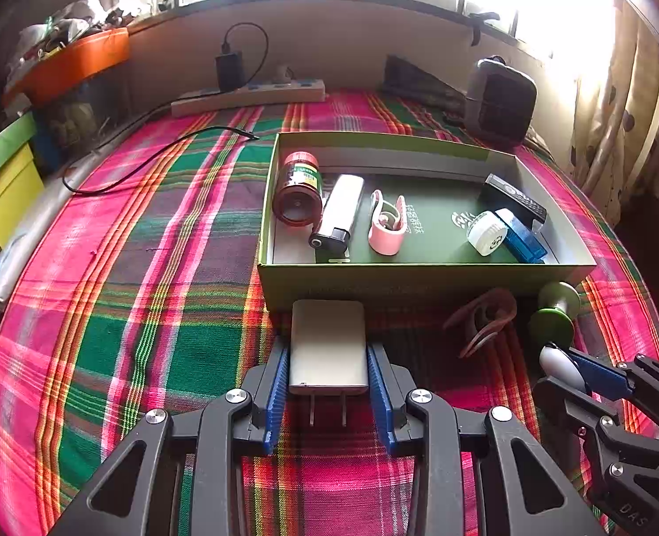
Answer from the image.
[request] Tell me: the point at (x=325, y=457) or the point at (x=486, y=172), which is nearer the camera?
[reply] The point at (x=325, y=457) is nearer the lens.
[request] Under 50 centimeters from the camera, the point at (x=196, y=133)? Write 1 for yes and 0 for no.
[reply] 1
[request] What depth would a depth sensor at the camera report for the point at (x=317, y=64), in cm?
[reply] The camera is 40.8 centimeters from the point at (x=317, y=64).
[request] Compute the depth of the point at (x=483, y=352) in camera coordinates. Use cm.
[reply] Estimated at 12.9 centimeters.
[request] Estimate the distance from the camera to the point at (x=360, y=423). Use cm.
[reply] It's 10.6 centimeters away.
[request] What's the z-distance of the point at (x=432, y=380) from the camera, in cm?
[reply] Looks like 12.0 centimeters.
